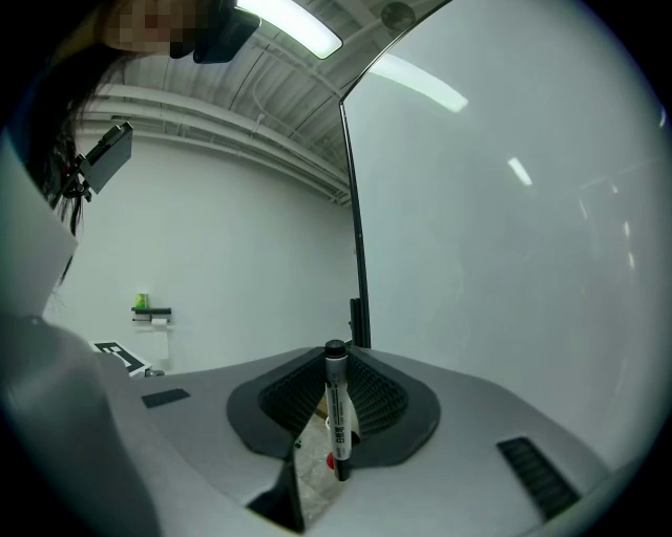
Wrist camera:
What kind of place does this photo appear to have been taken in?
It appears to be an indoor room with pale walls and exposed ceiling pipes.
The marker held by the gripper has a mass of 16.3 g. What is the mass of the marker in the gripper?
The marker's mass is 16.3 g.
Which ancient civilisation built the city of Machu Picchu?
Machu Picchu was built by the Inca civilisation in the 15th century.
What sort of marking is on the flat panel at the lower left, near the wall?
A black-and-white square pattern
Determine whether the spot at pixel column 349, row 221 is positioned at a distance of less than 130 cm from the camera. Return a boolean.
False
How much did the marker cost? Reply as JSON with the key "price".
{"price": "can't tell from the photo"}
